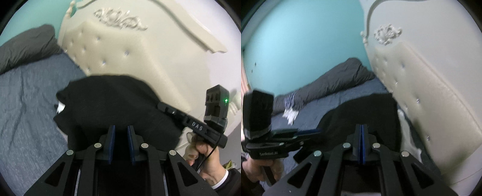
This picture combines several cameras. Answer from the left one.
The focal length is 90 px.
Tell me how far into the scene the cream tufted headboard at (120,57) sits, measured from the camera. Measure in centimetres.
36.9 cm.
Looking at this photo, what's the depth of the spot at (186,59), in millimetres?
236 mm.
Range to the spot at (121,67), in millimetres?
386 mm.
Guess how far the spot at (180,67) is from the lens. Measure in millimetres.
263 mm.
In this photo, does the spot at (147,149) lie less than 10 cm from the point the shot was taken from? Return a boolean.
True
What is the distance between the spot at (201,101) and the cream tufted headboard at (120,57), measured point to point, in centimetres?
37.5 cm.
